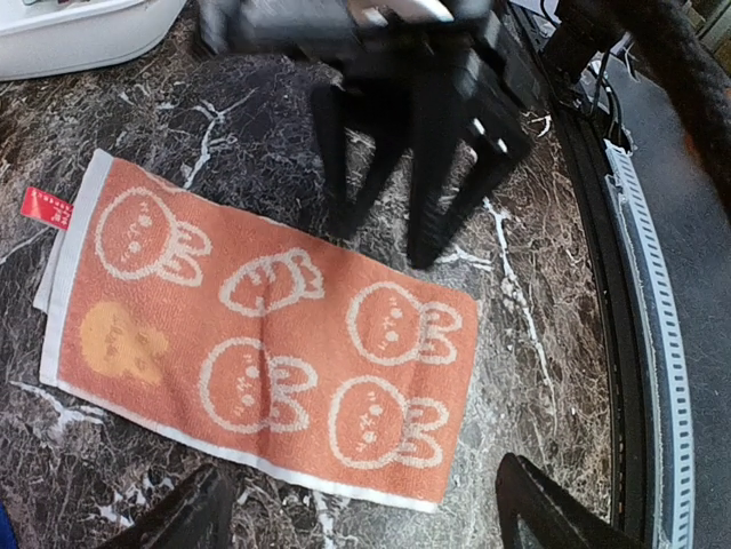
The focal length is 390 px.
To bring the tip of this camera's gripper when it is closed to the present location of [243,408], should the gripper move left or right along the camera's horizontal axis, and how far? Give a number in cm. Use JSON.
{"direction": "left", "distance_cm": 6.1}

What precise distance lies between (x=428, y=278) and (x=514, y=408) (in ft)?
0.343

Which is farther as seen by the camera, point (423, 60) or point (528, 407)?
point (528, 407)

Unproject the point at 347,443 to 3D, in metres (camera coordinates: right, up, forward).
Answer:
(-0.004, -0.089, 0.196)

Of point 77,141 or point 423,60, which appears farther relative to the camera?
point 77,141

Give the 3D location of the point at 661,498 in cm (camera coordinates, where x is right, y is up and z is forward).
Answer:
(25.4, -18.4, 21.9)

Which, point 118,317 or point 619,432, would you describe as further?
point 619,432

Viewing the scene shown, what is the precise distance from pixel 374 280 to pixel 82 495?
0.693 feet

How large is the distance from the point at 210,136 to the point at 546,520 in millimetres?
296

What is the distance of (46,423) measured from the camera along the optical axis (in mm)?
163

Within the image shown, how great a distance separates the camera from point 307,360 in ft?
0.683

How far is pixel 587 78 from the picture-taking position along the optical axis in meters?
0.456

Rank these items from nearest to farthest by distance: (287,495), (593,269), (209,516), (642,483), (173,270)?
1. (209,516)
2. (287,495)
3. (173,270)
4. (642,483)
5. (593,269)

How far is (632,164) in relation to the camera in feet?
1.298

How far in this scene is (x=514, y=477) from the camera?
0.081m

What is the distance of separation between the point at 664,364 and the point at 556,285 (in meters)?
0.143

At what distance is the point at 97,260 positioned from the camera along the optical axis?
0.195m

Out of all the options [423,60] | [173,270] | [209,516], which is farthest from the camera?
[173,270]

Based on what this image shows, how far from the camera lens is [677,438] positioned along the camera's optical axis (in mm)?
248

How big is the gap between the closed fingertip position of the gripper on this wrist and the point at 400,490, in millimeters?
119

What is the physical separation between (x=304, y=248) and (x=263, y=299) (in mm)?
38

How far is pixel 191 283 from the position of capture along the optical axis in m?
0.208

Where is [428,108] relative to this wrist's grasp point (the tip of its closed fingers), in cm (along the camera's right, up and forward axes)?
(2.3, 11.3, 3.6)

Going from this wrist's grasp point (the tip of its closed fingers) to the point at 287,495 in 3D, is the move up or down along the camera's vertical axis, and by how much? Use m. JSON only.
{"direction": "down", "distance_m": 0.062}

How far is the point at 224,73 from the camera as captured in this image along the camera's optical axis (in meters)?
0.300

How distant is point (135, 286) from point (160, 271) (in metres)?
0.018

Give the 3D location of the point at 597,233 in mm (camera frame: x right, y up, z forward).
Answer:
(231, 40, 324)
